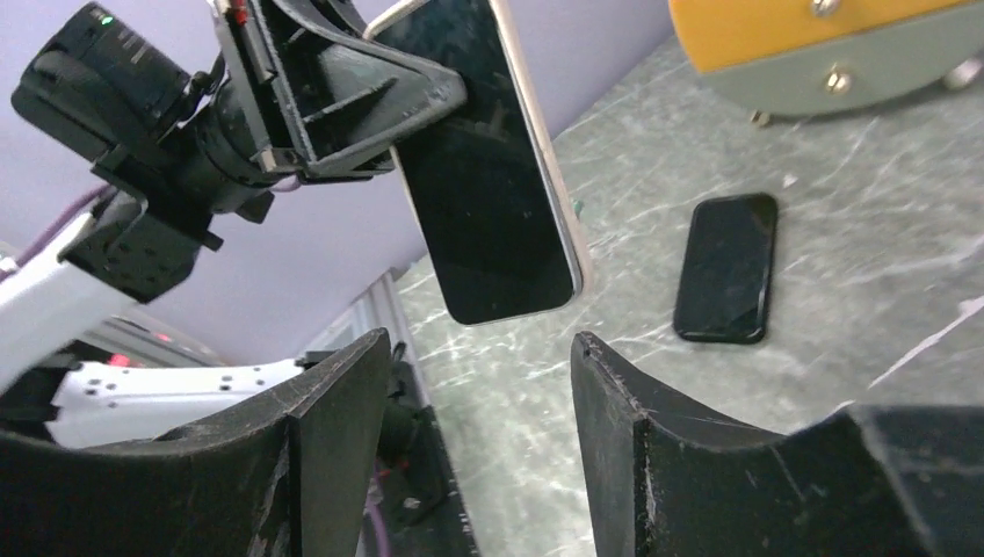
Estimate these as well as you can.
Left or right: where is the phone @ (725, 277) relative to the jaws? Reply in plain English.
To center on the phone @ (725, 277), the arm must translate right.
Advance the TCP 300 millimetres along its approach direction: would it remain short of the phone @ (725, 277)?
no
